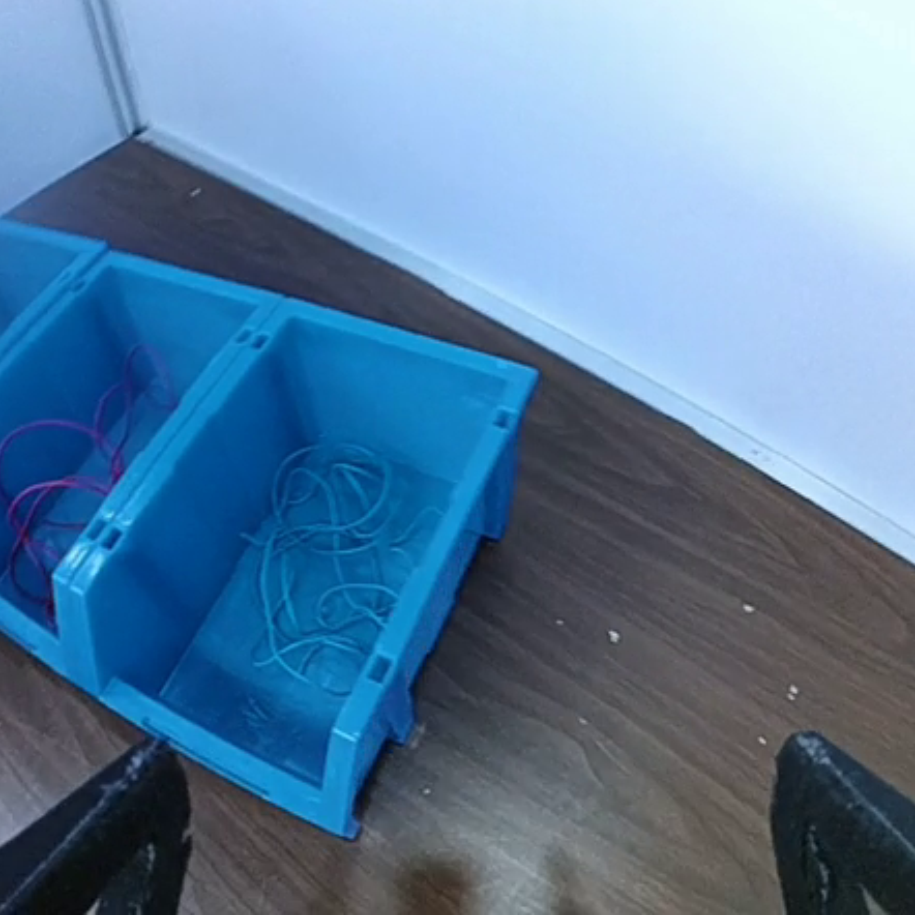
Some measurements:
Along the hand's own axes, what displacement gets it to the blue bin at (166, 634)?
0.167m to the left, 0.161m down and 0.205m forward

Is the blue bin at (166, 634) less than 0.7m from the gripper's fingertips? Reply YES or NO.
YES

